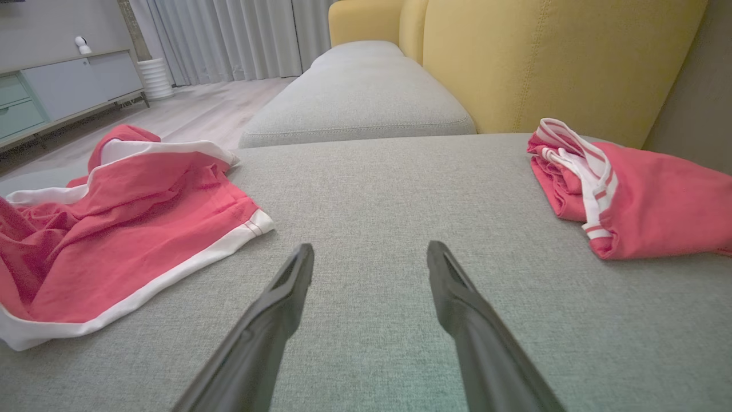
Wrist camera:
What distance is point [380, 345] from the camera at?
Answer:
Approx. 160 millimetres
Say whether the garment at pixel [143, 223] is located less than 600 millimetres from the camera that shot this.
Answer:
Yes
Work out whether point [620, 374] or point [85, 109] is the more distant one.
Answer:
Point [85, 109]
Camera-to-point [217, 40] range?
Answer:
Approx. 3208 millimetres
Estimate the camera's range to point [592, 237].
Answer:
Approx. 206 millimetres
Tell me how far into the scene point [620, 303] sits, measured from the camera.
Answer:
Approx. 172 millimetres
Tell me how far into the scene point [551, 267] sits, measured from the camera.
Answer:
Approx. 195 millimetres
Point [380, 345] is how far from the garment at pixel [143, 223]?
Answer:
Approx. 236 millimetres
